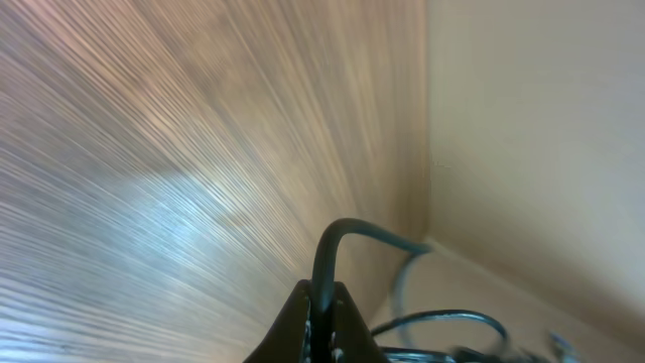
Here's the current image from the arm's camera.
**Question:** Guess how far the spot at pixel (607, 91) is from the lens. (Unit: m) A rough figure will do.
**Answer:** 0.39 m

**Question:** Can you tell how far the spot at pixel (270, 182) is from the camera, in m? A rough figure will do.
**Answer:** 0.36 m

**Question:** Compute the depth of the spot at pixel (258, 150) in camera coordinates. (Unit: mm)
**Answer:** 325 mm

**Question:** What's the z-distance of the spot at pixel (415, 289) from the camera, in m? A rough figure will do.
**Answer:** 1.00 m

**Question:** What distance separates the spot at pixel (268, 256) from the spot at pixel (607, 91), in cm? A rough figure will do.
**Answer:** 46 cm

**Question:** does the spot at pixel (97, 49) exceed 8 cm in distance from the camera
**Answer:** yes

